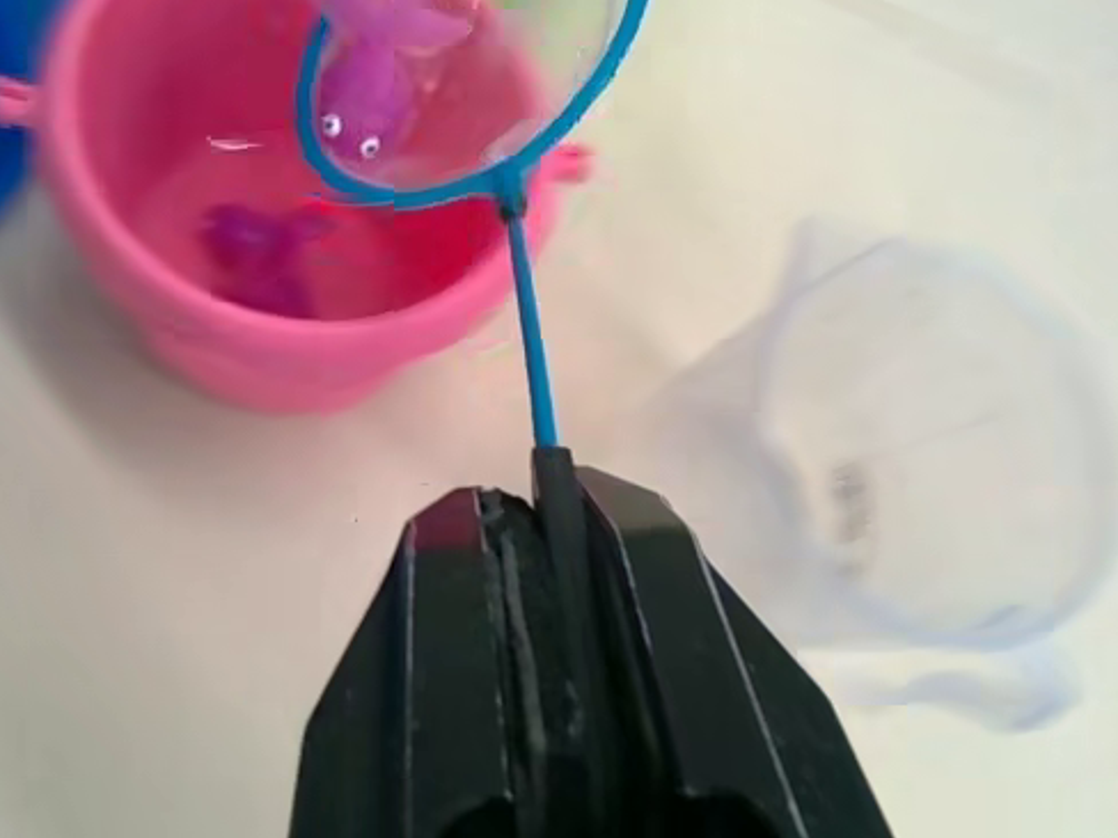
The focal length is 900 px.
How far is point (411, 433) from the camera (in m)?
0.286
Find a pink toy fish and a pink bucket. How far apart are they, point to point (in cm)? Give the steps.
Pink toy fish: at (383, 19), depth ≈ 18.5 cm
Pink bucket: at (124, 83), depth ≈ 23.4 cm
Gap in the image plane ≈ 7.3 cm
Depth gap = 23.4 − 18.5 = 4.9 cm
Straight-line distance = √(gap in the image plane² + depth gap²) = √(7.3² + 4.9²) = 8.8 cm
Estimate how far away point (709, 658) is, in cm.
6.3
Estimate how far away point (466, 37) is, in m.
0.201
